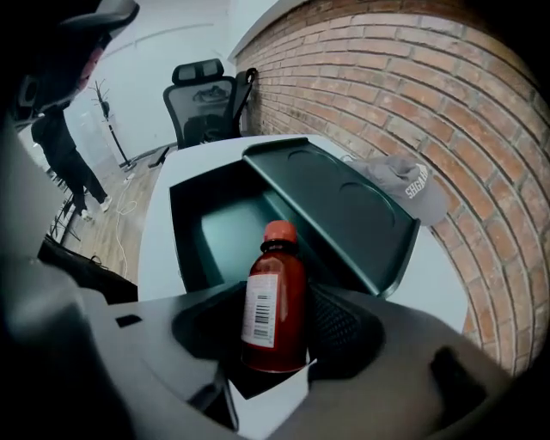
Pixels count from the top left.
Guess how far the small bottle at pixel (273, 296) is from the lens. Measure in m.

0.075 m

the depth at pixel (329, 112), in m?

0.424 m

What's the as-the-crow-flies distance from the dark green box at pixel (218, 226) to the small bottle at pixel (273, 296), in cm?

14.8 cm

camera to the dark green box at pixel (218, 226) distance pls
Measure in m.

0.189 m

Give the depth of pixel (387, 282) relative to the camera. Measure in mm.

91 mm

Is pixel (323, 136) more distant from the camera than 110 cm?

No

